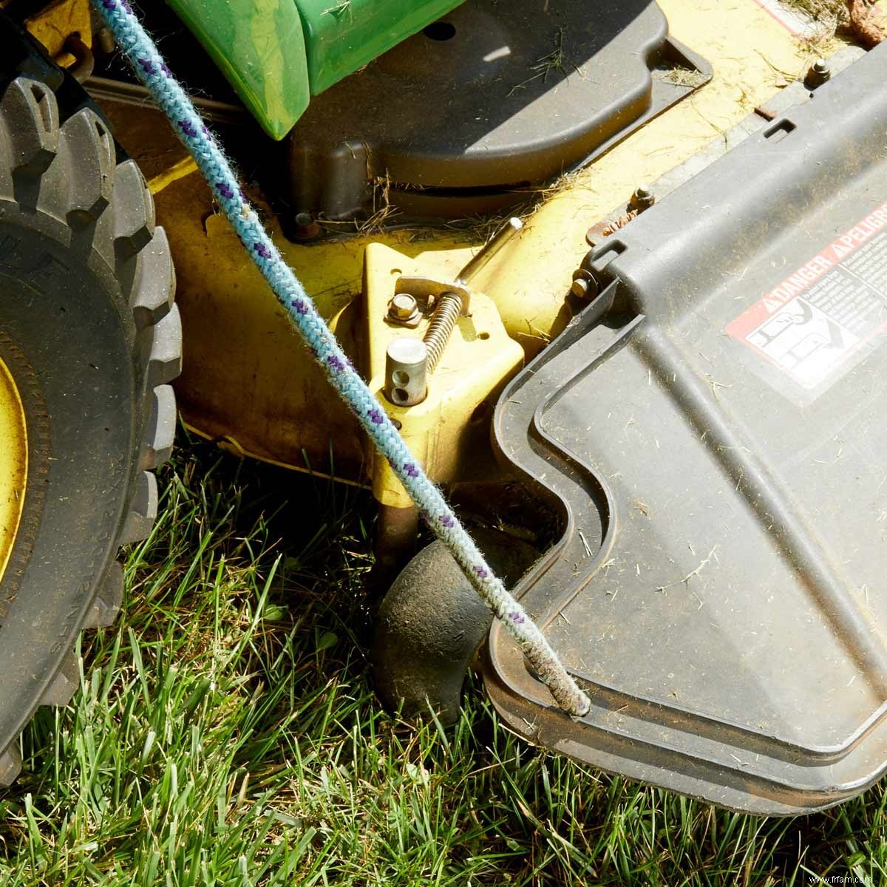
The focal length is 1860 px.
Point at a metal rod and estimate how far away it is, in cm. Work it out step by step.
Pixel: (489, 250)
Edges: (457, 282), (519, 219)
Size in pixels = √((519 − 457)² + (282 − 219)²) = 88 px
Real size ≈ 5.5 cm
Depth = focal length × real size ÷ size in pixels = 1860 × 5.5 ÷ 88 = 116.2 cm
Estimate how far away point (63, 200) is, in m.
0.928
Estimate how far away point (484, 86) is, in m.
1.209
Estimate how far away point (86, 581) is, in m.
1.055
